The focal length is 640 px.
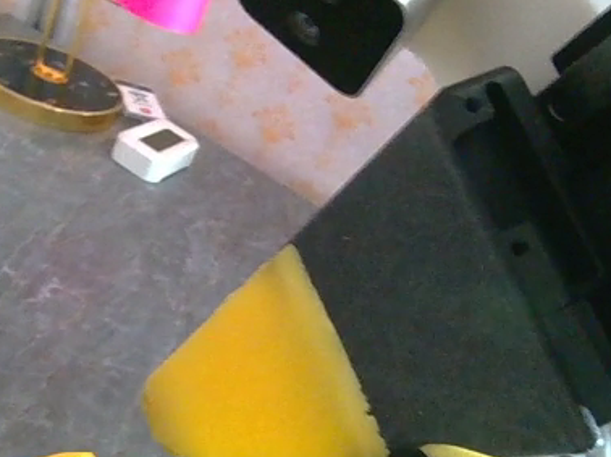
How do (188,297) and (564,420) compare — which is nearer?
(564,420)

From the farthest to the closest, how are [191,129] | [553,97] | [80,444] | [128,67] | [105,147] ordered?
[128,67] > [191,129] > [105,147] > [80,444] > [553,97]

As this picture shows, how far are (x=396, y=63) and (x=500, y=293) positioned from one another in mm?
630

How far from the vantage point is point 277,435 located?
95 mm

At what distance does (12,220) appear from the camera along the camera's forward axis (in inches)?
17.63

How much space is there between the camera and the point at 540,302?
10.6cm

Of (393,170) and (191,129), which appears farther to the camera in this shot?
(191,129)

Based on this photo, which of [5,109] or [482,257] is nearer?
[482,257]

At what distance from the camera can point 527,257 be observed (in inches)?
4.27

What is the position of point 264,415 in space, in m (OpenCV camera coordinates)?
(-0.006, 0.028, 0.095)

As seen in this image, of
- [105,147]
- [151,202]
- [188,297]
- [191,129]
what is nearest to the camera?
[188,297]

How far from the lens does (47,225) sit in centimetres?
46.2

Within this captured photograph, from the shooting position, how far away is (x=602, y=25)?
10.8 cm

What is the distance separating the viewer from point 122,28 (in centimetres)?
79.4

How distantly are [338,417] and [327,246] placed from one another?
0.082 ft

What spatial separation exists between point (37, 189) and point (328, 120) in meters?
0.358

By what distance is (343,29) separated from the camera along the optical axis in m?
0.140

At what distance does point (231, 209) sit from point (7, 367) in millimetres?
305

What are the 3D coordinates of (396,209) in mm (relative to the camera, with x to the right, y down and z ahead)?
(14, -3, 99)

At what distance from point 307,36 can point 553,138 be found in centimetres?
6.1

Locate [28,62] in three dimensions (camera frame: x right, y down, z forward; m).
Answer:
(-0.282, -0.170, 0.626)

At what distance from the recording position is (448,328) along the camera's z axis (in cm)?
9.6

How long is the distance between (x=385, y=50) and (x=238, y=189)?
1.736ft
